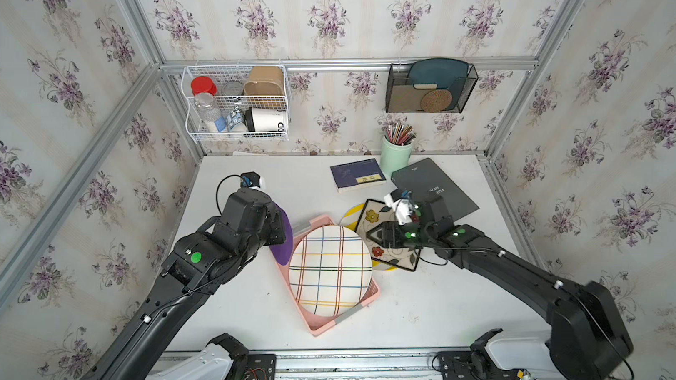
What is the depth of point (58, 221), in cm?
58.8
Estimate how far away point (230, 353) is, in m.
0.64
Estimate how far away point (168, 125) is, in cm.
106.1
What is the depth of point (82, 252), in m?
0.69
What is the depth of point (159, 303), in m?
0.41
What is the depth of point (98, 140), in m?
0.72
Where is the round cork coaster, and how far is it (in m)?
(434, 100), 0.996 m
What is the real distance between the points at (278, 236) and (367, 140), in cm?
73.4
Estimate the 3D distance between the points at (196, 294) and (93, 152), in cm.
50.4
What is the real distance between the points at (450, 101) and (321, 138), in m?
0.49
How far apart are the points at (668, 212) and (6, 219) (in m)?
1.27
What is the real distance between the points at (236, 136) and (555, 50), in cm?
102.1
